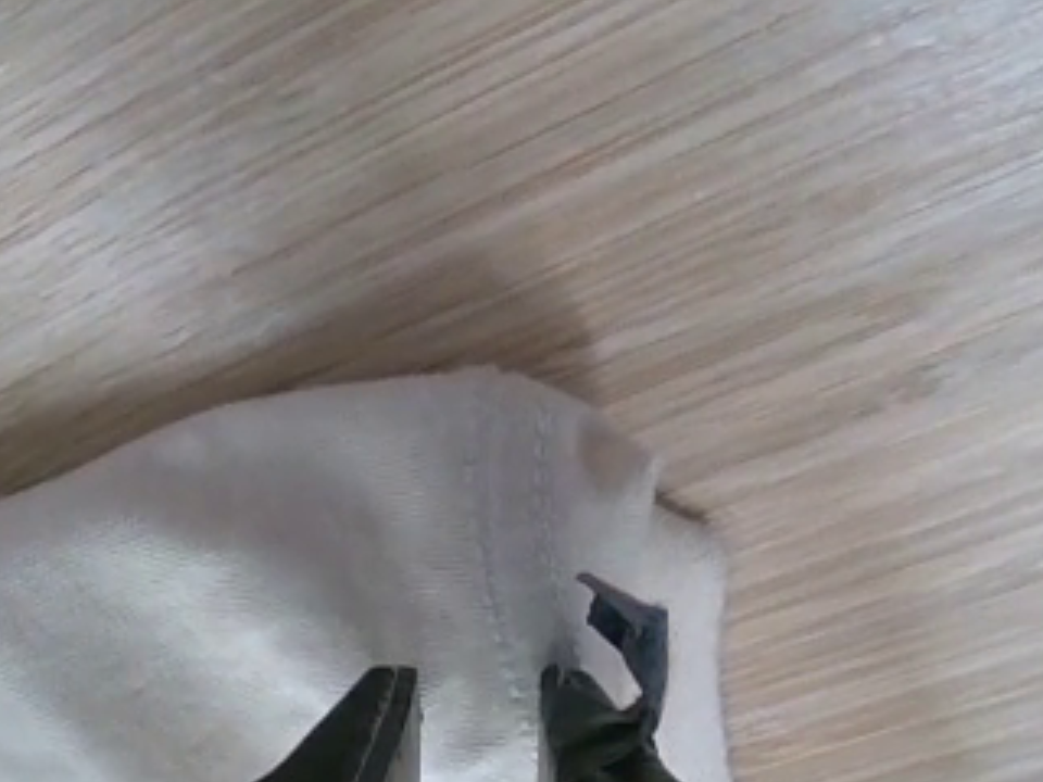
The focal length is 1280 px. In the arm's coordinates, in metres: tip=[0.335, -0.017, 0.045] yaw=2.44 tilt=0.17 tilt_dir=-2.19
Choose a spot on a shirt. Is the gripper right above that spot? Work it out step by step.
Shirt: pixel (487, 705)
Going straight down, the gripper lands at: (477, 603)
Offset right in the picture ≈ 0.002 m
Offset up in the picture ≈ -0.016 m
Picture right, in the arm's axes = (cos(yaw), sin(yaw)) = (cos(2.44), sin(2.44)) = (-0.764, 0.645)
Picture up, in the arm's axes = (-sin(yaw), cos(yaw)) = (-0.645, -0.764)
Move = offset right · picture right + offset up · picture up = 0.002 · (-0.764, 0.645) + (-0.016) · (-0.645, -0.764) = (0.009, 0.014) m
Target = tip + move = (0.335, -0.017) + (0.009, 0.014) = (0.344, -0.003) m
Distance to move = √(0.009² + 0.014²) = 0.017 m
Lined up (within 0.02 m)? 0.017 < 0.02, so yes
